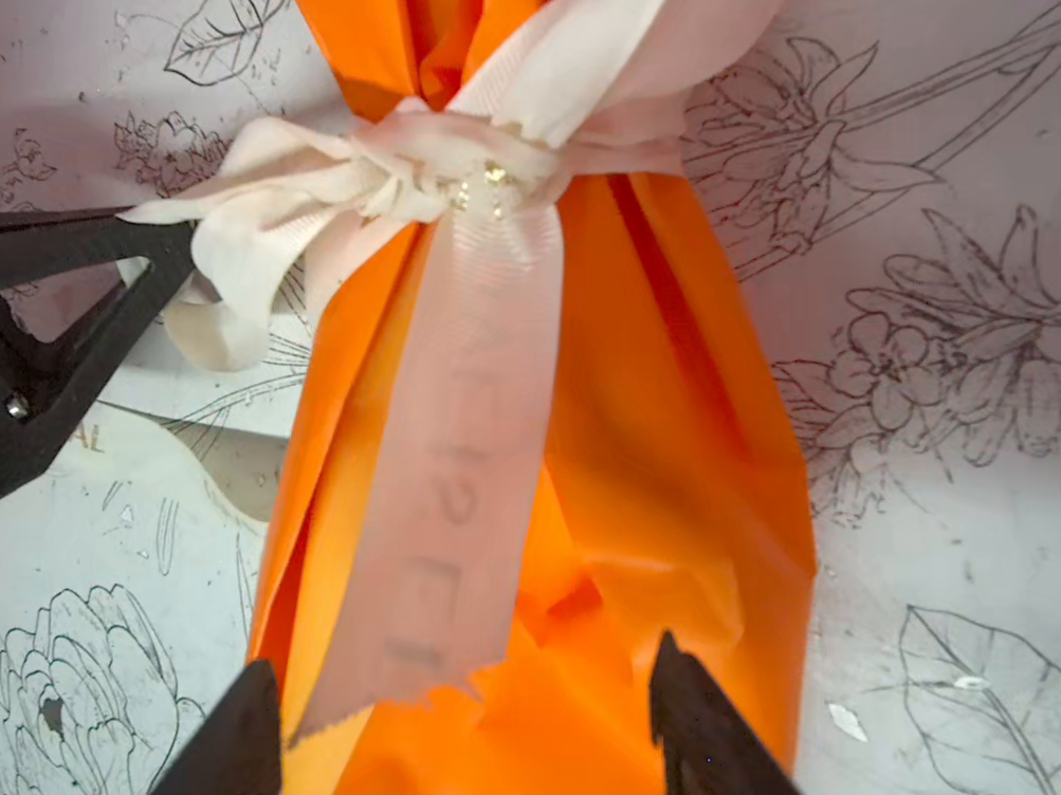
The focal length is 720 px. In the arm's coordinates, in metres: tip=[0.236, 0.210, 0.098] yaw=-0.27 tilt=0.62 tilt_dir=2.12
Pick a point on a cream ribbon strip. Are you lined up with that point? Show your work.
Cream ribbon strip: at (573, 100)
Where the gripper would land if it went straight down: (628, 494)
Gap right in the image: about 0.007 m (measured parallel to the ground, though from here the point appears left of the landing spot)
Gap up in the image: about 0.077 m
Image right, in the arm's axes = (cos(yaw), sin(yaw)) = (cos(-0.27), sin(-0.27)) = (0.964, -0.267)
Image up, in the arm's axes = (-sin(yaw), cos(yaw)) = (0.267, 0.964)
Move = gap right * image right + gap up * image up = 0.007 * (0.964, -0.267) + 0.077 * (0.267, 0.964) = (0.027, 0.072) m
Goal = tip + move = (0.236, 0.210) + (0.027, 0.072) = (0.263, 0.282) m
Length of the move = sqrt(0.027^2 + 0.072^2) = 0.077 m
Lined up (within 0.02 m)? 0.077 >= 0.02, so no
